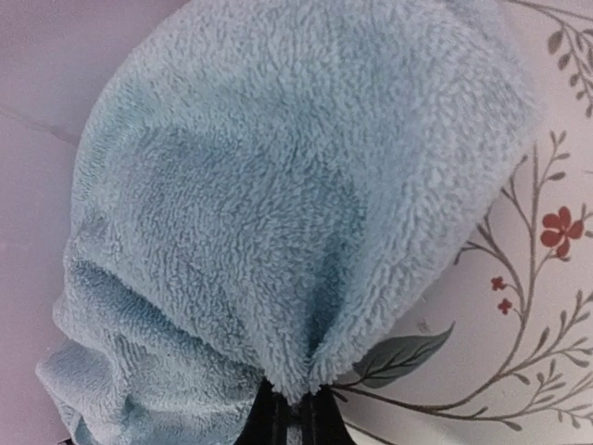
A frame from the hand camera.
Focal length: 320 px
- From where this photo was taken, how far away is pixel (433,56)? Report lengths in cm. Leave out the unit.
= 6.3
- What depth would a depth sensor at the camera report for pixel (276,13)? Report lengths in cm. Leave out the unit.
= 7.6
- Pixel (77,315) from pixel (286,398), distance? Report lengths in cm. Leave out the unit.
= 9.5
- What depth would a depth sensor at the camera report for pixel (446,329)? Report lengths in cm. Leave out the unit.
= 7.8
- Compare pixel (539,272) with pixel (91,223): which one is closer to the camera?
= pixel (539,272)
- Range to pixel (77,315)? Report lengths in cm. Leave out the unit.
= 10.7
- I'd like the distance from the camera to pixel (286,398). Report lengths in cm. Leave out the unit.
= 7.5
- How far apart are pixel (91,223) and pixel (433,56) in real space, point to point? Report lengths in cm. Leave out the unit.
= 13.4
